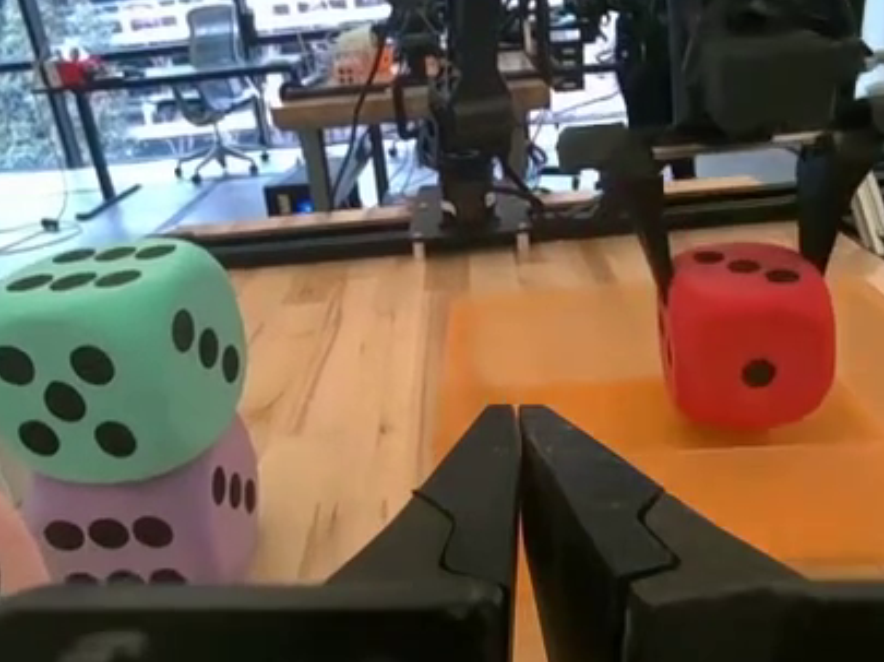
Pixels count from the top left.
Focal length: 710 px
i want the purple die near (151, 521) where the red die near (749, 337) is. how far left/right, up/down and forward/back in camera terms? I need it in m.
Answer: right: 0.274; up: 0.074; forward: 0.055
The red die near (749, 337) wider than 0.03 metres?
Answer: Yes
